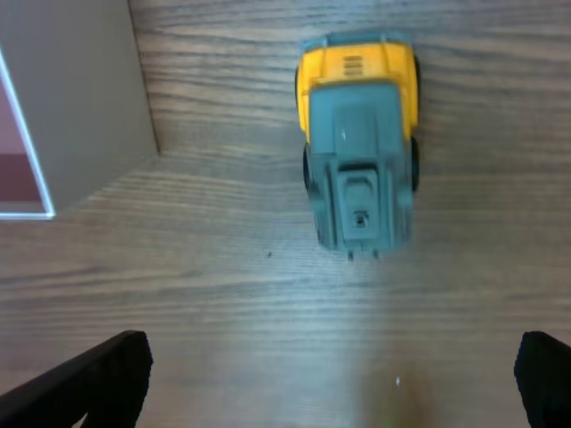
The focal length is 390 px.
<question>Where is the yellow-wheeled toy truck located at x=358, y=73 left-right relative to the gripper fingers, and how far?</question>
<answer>Probably 13 mm right.</answer>
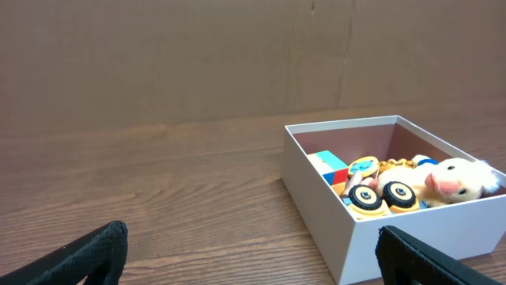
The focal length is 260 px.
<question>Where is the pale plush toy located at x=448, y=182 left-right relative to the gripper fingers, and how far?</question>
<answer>Probably 206 mm right.</answer>
